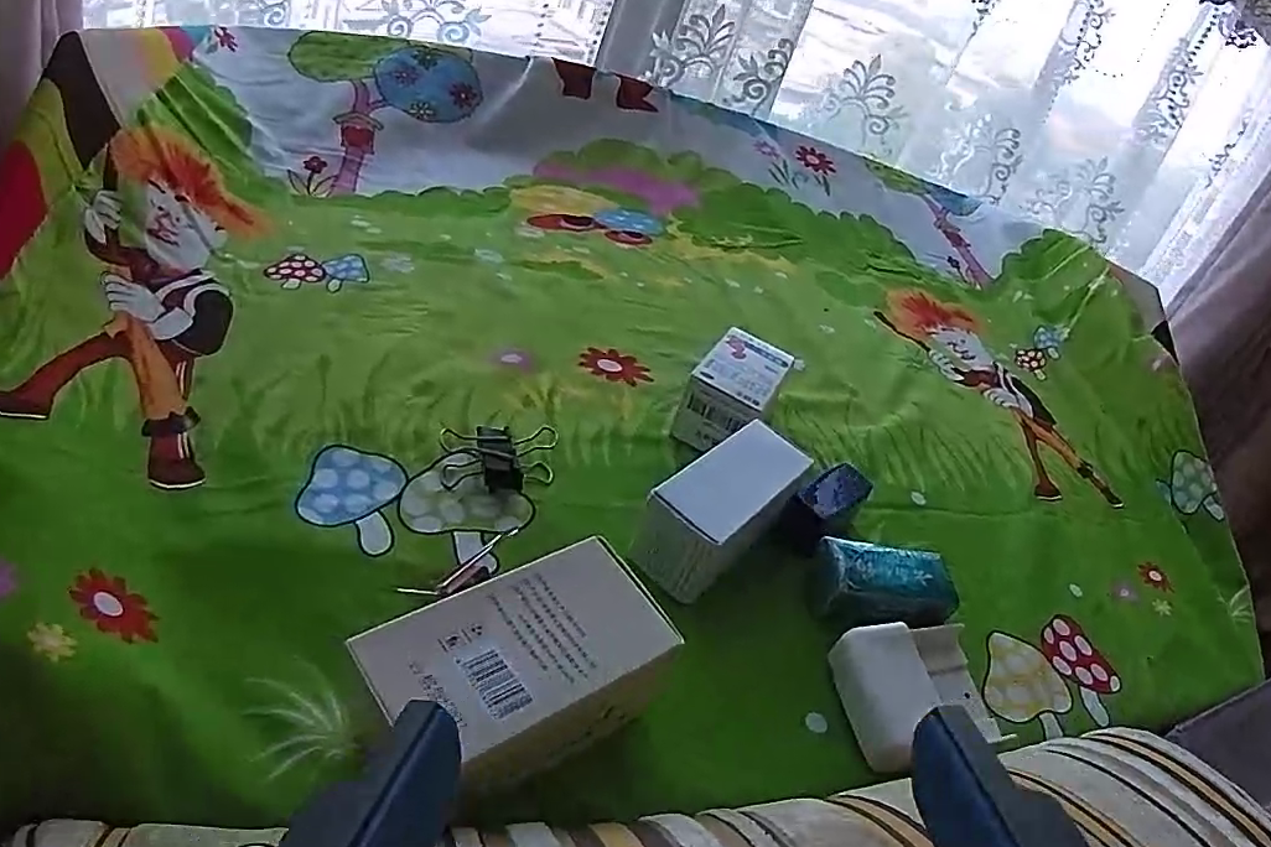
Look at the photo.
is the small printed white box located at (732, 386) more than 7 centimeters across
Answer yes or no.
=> no
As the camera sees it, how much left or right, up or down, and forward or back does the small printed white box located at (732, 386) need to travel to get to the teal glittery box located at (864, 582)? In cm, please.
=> right by 5.5, then down by 9.3, then back by 4.7
